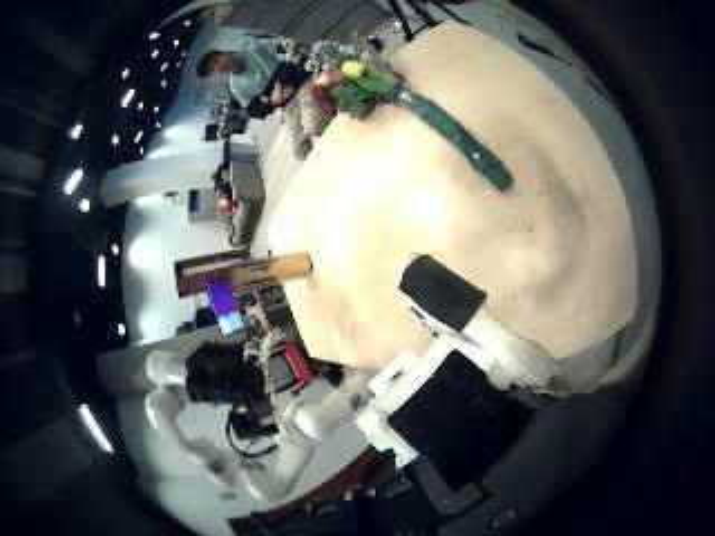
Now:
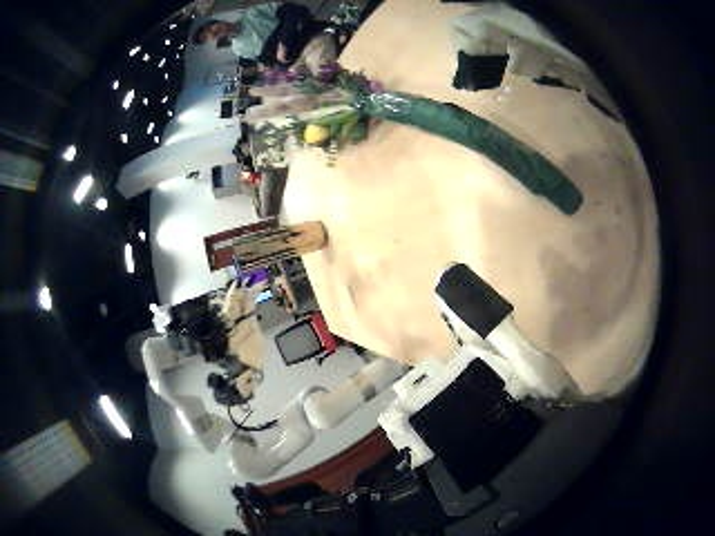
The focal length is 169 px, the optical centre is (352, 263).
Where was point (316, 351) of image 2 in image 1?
[291, 382]
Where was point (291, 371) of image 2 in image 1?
hidden
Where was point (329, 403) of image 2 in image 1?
[321, 412]
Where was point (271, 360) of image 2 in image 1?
hidden
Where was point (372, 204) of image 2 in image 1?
[355, 242]
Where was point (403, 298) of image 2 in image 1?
[380, 312]
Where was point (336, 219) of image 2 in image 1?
[323, 253]
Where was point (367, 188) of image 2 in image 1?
[352, 230]
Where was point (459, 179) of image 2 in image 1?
[416, 227]
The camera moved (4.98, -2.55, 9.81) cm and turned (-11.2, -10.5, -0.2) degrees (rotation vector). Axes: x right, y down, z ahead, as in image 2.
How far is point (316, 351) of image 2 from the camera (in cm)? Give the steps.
In image 1: (291, 382)
Lens distortion: too large to triangulate
Depth by eye ≈ 188.0 cm
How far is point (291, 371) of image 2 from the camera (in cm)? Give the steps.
In image 1: hidden, so can't triangulate
Depth by eye ≈ 190.9 cm
